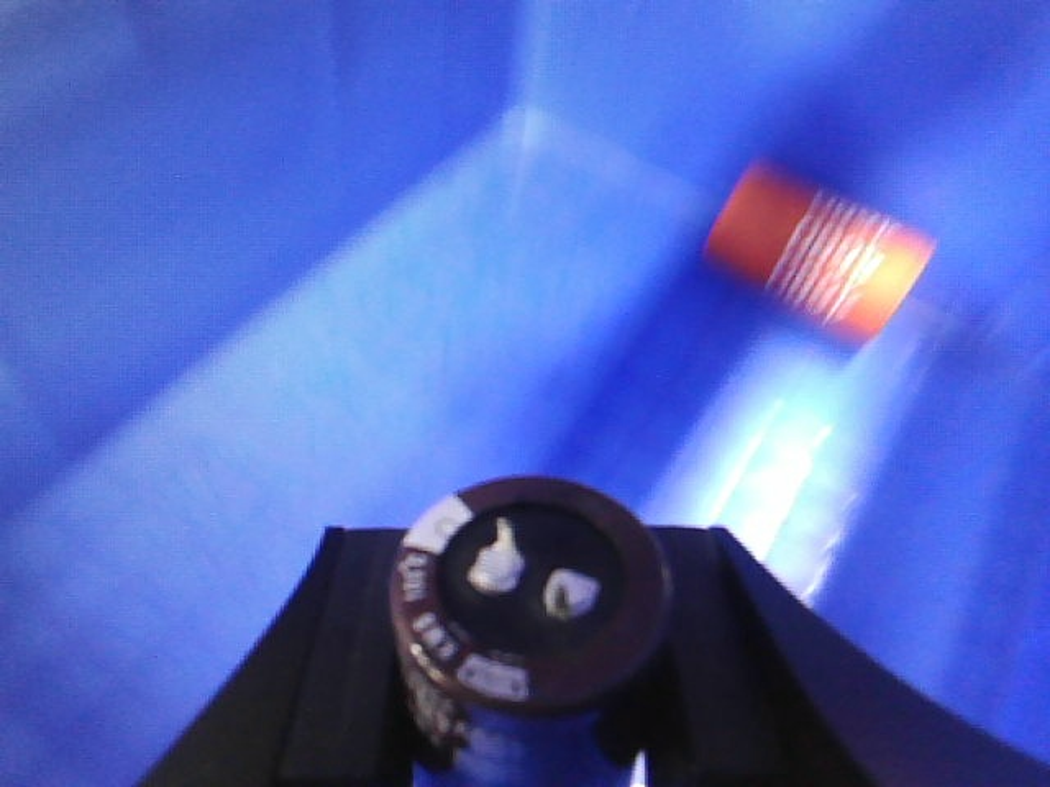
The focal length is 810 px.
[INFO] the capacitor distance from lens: 8.3 cm
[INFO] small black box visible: no
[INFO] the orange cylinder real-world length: 8.4 cm
